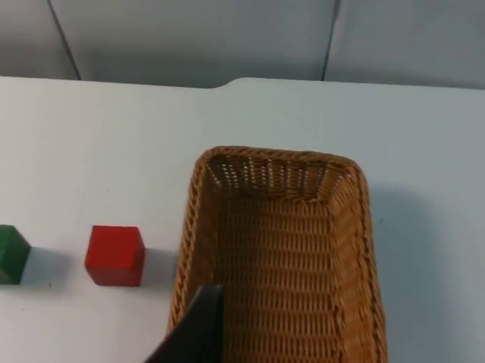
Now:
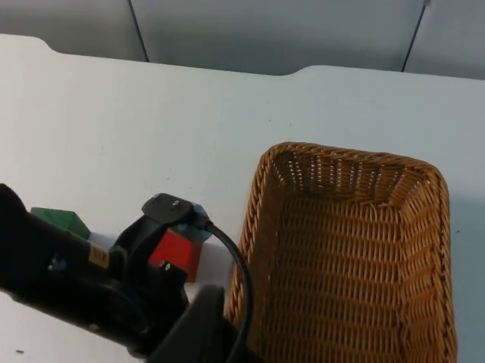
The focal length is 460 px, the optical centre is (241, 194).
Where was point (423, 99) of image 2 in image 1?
[342, 104]
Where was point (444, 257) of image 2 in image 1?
[367, 240]
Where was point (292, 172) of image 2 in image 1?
[227, 175]
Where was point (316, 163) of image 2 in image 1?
[248, 165]
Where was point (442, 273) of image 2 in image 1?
[367, 255]
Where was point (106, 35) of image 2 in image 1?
[34, 54]
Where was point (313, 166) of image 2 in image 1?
[246, 168]
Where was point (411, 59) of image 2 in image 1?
[329, 68]
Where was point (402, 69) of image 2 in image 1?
[322, 79]
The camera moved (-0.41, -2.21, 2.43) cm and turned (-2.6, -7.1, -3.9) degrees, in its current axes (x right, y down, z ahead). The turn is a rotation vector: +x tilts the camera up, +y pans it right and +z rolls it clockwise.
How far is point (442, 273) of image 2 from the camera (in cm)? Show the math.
Same point in image 1: (367, 255)
Lens distortion: small
With the camera's turn undone = (367, 255) rotated by (2.6, 7.1, 3.9) degrees = (426, 247)
Disparity in y = 247 - 273 = -26 px
Pixels from centre = 247 - 194 = 53 px
Depth = (focal length * move down - pixels from centre * move ahead) / disparity = (460 * (-2.21) - 53 * 2.43) / (-26) = (-1016.6 - 128.79) / (-26) = -1145.39 / (-26) = 44.1 cm
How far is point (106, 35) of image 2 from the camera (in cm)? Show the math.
Same point in image 1: (34, 54)
Lens distortion: small
With the camera's turn undone = (34, 54) rotated by (2.6, 7.1, 3.9) degrees = (107, 26)
Disparity in y = 26 - 35 = -9 px, too small to triangulate
Depth by eye: about 74.3 cm
